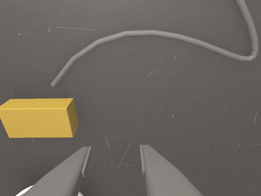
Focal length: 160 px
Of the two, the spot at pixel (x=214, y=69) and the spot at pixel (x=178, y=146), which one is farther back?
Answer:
The spot at pixel (x=178, y=146)
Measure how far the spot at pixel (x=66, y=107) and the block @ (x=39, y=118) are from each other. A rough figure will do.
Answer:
3 centimetres
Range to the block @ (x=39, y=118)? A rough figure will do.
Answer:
17 centimetres
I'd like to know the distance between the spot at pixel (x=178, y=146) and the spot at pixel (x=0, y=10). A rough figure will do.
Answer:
24 centimetres
